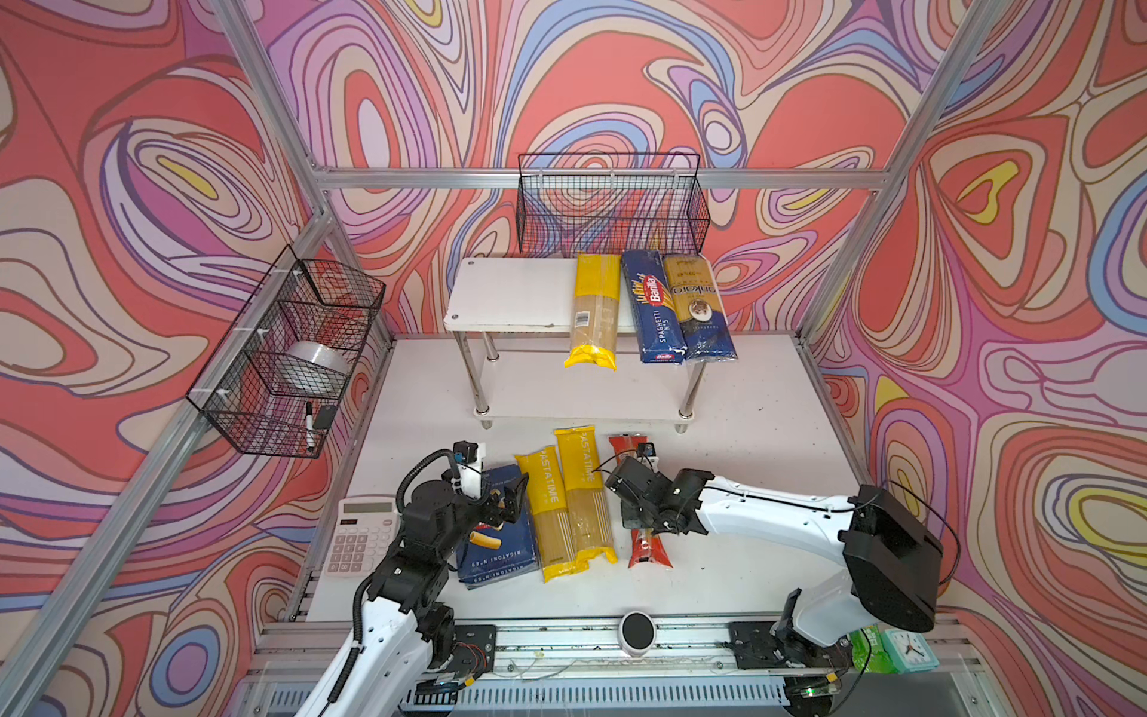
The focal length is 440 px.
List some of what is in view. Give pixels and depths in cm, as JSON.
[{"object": "yellow spaghetti bag barcode", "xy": [594, 335], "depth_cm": 70.9}, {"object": "blue Barilla spaghetti box", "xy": [662, 340], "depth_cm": 69.0}, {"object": "blue clear spaghetti bag", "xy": [707, 337], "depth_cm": 70.6}, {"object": "round black white sensor", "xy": [637, 630], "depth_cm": 72.4}, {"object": "white two-tier shelf", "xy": [516, 370], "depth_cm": 110.8}]
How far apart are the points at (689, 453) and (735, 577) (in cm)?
27.4
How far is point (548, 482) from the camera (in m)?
0.92
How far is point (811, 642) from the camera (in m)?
0.63
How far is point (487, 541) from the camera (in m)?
0.81
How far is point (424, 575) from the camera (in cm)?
57.5
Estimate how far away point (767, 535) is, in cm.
52.8
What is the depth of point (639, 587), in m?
0.82
